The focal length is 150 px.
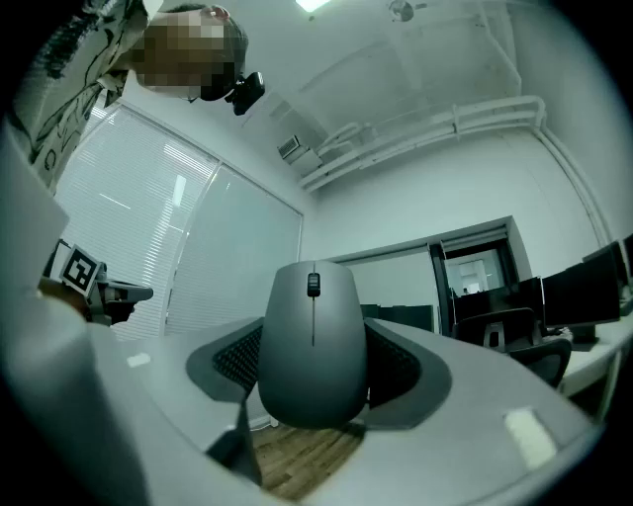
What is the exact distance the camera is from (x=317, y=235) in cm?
203.0

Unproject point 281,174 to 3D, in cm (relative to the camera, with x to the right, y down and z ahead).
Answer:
(-44.6, -93.7, 175.4)

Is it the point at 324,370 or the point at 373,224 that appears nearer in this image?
the point at 324,370

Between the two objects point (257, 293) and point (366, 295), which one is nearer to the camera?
point (257, 293)

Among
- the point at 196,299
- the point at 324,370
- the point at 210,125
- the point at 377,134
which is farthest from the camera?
the point at 377,134

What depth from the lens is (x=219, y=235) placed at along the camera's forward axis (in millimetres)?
1086

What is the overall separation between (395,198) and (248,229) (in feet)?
5.05

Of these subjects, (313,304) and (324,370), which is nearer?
(324,370)

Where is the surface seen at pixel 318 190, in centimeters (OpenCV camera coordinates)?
(3.7, -95.6, 235.9)

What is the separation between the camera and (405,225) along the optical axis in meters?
1.32

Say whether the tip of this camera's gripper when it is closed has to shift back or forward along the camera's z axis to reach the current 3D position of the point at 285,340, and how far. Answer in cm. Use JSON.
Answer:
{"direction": "back", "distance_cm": 2.2}

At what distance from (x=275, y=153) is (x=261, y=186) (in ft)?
2.06

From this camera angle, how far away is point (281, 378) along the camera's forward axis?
0.238 ft

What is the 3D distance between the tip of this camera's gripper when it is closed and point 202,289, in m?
1.17

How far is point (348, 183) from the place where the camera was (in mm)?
1991

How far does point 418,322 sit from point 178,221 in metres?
1.60

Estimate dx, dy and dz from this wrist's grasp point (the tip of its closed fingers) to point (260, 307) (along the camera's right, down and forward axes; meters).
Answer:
(-0.499, 0.484, 1.146)

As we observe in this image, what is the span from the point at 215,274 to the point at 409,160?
2.32 meters

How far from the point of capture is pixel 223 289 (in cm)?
103.4

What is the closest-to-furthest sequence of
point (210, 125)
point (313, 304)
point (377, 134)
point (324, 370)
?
point (324, 370), point (313, 304), point (210, 125), point (377, 134)

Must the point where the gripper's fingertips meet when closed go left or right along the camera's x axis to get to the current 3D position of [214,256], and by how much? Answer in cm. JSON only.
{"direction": "left", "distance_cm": 78.7}

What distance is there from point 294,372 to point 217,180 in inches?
59.65

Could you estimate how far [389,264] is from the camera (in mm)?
1455

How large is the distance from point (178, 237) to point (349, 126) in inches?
82.51

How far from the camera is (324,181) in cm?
189.1

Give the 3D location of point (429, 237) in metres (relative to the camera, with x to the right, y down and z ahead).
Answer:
(1.025, -0.098, 1.170)

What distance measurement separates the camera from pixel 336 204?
200.1cm
